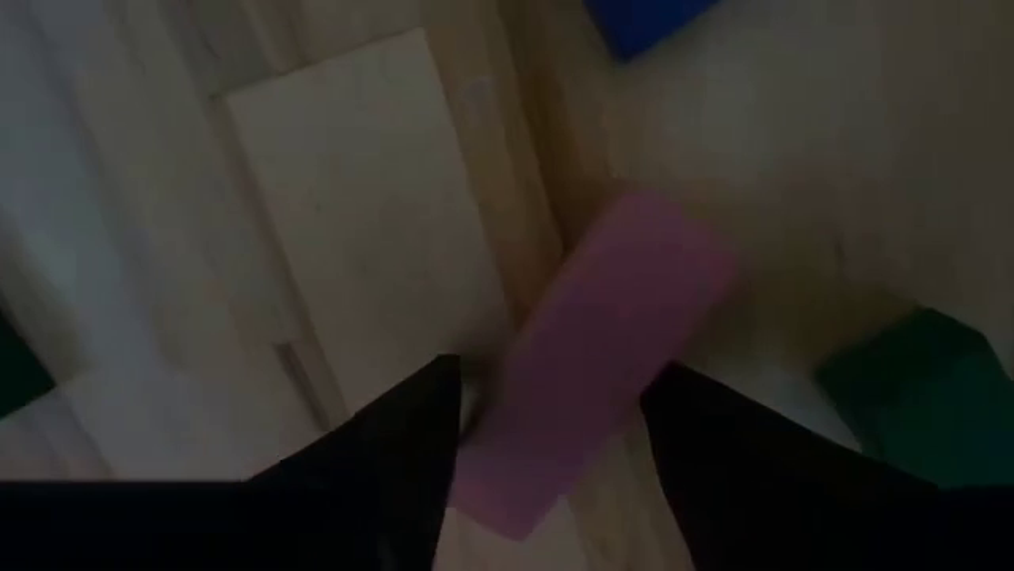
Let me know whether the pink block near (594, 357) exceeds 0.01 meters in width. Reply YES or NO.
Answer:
YES
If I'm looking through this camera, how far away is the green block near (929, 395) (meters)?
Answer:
around 0.081 meters
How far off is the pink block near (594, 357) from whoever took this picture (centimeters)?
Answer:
around 8.9 centimeters
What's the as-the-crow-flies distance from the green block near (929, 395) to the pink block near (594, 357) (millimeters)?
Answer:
around 53 millimeters
